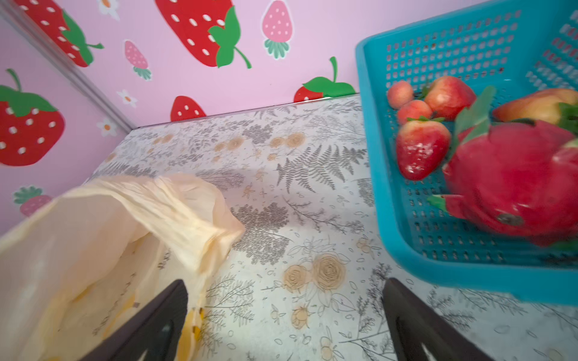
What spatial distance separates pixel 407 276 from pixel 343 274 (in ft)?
0.212

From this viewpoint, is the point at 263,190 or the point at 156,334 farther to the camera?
the point at 263,190

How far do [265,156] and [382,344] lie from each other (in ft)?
1.012

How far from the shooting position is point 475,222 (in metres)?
0.180

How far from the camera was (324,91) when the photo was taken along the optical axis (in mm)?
479

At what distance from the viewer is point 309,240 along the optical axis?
27.0 centimetres

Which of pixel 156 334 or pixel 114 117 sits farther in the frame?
pixel 114 117

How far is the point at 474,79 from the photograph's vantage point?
1.072 ft

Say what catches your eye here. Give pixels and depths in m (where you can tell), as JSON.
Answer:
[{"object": "larger deep-red fruit", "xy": [513, 181], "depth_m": 0.154}, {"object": "blue mesh basket", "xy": [371, 140]}]

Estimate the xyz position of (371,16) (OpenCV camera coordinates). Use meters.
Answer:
(0.152, -0.264, 0.357)

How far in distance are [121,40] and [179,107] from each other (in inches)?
7.51

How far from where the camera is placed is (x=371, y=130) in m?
0.207

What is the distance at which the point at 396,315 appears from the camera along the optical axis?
0.276 feet

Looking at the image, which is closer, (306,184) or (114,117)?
(306,184)

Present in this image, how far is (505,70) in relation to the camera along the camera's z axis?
310mm

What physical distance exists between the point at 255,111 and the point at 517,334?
0.527m

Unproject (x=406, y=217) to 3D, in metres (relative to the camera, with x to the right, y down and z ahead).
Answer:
(0.146, 0.047, 0.245)

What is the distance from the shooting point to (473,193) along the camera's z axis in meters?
0.174
